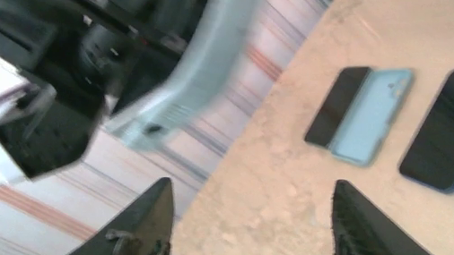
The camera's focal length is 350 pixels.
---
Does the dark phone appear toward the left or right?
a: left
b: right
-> b
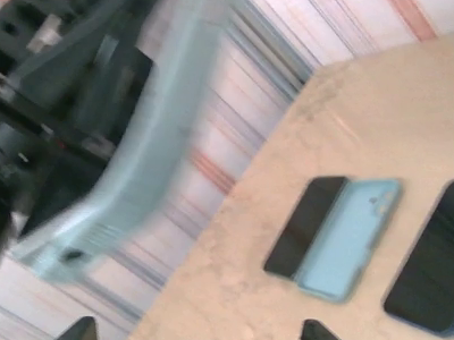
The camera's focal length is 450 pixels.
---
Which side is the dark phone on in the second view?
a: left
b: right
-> b
